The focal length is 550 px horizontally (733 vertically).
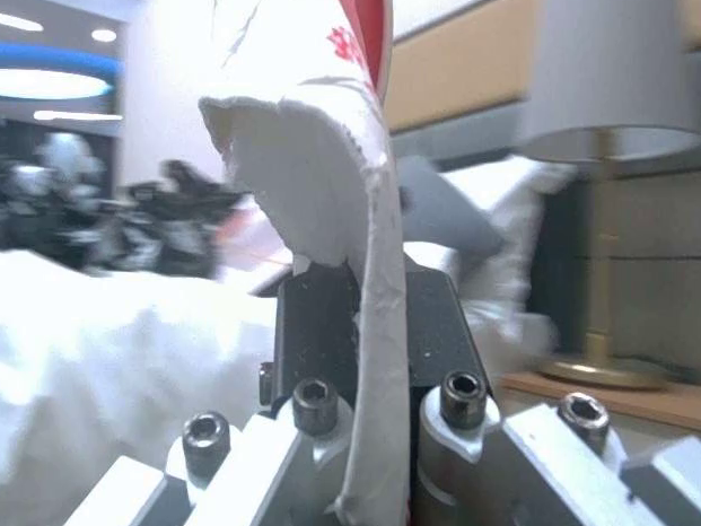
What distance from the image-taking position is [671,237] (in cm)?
113.3

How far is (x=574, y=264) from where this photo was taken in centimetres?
124.6

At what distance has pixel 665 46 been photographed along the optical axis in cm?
97.8

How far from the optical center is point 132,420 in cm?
66.9

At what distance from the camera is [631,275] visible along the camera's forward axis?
47.00 inches

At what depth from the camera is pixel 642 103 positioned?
94.5 cm

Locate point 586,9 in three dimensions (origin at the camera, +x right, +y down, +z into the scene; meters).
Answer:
(0.418, -0.340, 1.005)

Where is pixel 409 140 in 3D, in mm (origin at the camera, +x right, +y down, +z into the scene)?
(176, -285, 1707)

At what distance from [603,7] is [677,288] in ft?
1.456

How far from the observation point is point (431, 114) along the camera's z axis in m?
1.628

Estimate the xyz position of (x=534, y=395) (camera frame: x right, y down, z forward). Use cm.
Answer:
(32.7, 17.8, 101.5)

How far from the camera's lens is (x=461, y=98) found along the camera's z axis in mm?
1544

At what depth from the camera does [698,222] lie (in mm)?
1096
